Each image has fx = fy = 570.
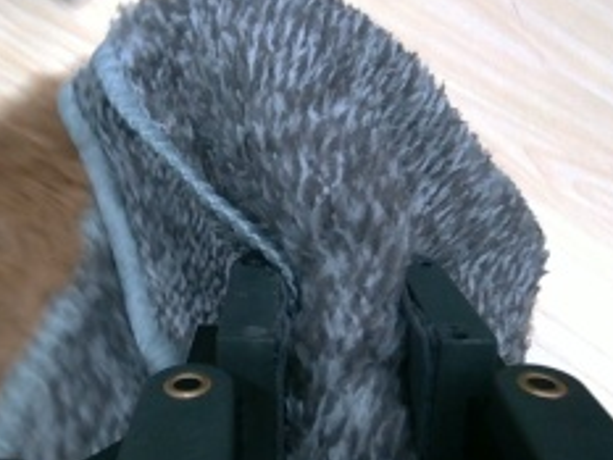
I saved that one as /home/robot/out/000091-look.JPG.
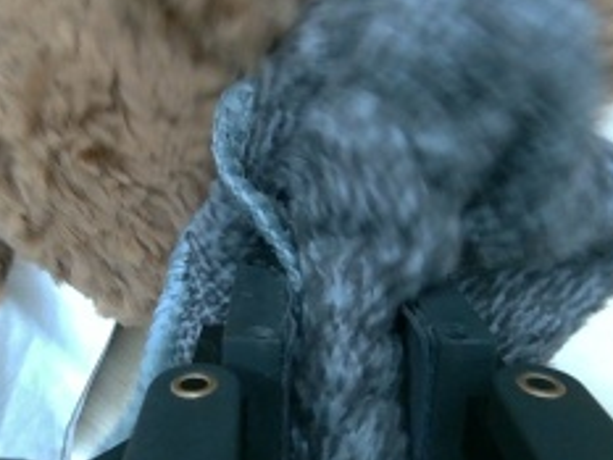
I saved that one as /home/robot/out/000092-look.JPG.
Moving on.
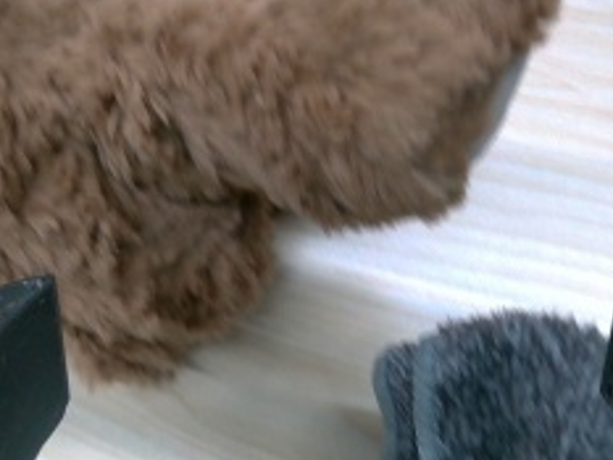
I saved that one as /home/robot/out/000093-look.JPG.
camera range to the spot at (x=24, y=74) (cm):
15
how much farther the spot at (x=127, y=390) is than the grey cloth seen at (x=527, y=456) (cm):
7
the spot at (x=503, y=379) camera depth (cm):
14
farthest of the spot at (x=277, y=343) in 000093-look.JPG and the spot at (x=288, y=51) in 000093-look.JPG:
spot at (x=277, y=343) in 000093-look.JPG
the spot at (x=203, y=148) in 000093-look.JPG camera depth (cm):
14
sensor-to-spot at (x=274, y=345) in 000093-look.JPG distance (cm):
21
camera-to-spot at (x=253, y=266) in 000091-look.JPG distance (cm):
10
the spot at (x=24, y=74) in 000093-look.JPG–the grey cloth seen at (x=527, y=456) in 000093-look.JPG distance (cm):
16
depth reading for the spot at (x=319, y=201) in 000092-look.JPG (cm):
8
